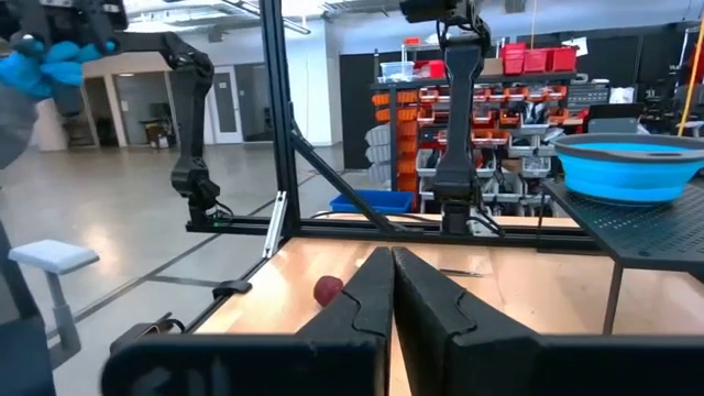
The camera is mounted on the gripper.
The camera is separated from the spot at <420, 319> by 0.072 meters.
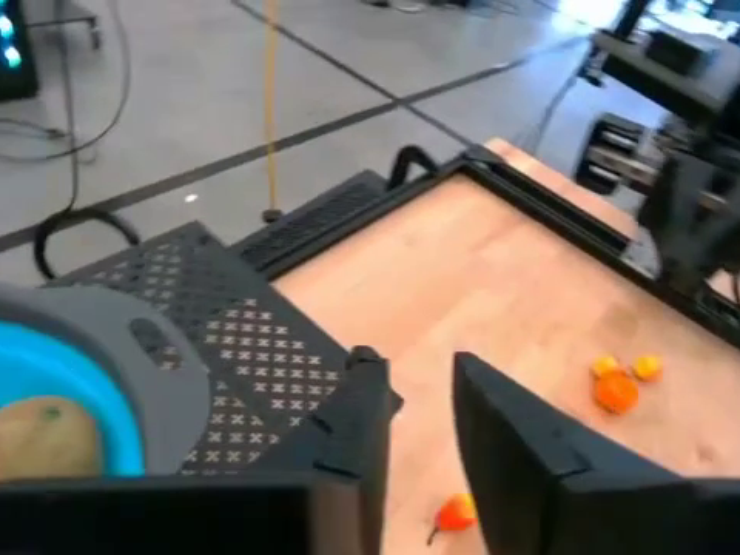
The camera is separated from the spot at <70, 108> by 2.170 meters.
